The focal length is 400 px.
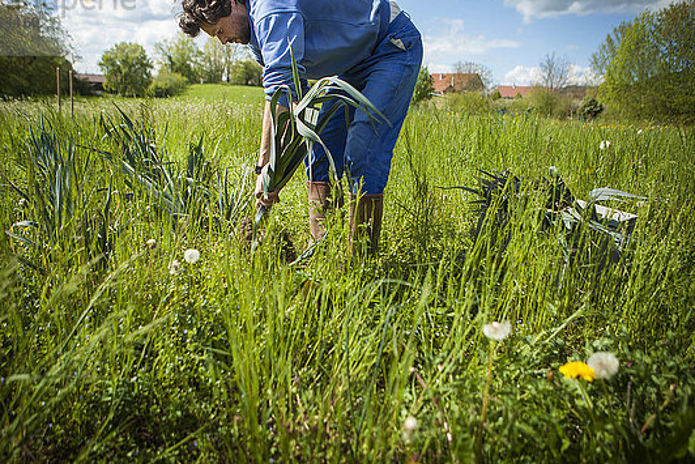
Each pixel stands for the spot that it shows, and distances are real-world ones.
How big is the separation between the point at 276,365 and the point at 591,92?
25.9 metres

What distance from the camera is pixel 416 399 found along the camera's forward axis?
1062 mm

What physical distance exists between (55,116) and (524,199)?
177 inches

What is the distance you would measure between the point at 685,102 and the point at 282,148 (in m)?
13.6

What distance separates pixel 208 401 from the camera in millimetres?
1115

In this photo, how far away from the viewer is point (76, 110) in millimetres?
5920

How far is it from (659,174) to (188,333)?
302 centimetres

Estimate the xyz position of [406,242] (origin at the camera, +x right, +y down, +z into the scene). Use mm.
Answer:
(310, 53, 2103)

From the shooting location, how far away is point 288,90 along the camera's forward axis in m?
1.58

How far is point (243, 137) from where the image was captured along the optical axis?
517 centimetres

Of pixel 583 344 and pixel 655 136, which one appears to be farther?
pixel 655 136

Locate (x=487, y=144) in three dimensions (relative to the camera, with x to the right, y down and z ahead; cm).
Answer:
(148, -93, 423)

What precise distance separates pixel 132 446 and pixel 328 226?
94 cm

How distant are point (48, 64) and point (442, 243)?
23579 millimetres

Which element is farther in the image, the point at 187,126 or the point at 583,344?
the point at 187,126

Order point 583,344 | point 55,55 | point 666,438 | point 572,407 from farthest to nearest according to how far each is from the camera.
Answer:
point 55,55 → point 583,344 → point 572,407 → point 666,438

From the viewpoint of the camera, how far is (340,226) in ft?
5.12

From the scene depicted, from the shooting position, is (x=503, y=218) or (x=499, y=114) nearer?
(x=503, y=218)

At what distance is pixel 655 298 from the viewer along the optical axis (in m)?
1.47

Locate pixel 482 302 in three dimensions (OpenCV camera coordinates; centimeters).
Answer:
(42, 22, 126)

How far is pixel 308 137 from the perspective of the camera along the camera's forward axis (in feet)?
4.66

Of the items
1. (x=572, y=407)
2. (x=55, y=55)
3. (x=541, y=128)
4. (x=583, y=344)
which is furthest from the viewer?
(x=55, y=55)

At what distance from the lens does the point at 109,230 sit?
175cm
